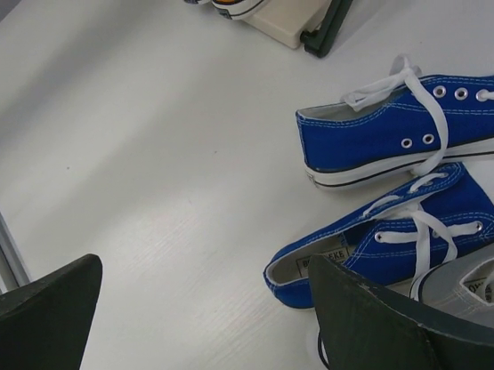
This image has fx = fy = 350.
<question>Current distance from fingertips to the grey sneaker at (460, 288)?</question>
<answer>roughly 19.2 cm</answer>
